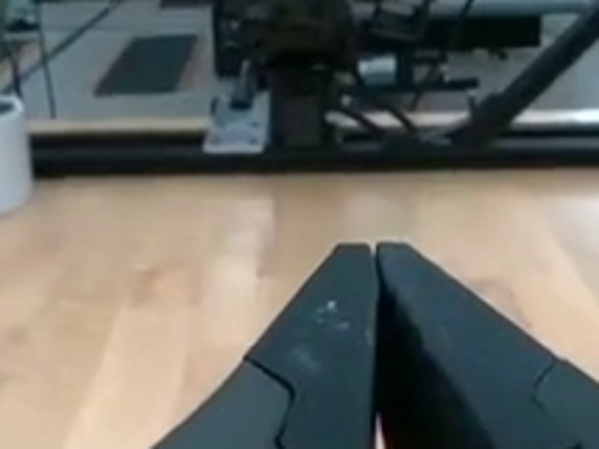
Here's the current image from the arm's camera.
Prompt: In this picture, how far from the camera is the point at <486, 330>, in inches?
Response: The depth is 3.2 in.

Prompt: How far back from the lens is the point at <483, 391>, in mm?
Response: Approximately 71 mm.

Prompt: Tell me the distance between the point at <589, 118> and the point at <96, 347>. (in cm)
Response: About 51.9 cm apart.

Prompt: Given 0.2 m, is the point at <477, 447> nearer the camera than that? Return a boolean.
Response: True

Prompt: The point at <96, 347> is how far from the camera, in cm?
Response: It's about 51.3 cm away.

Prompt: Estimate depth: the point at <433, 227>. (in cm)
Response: Its depth is about 65.7 cm.

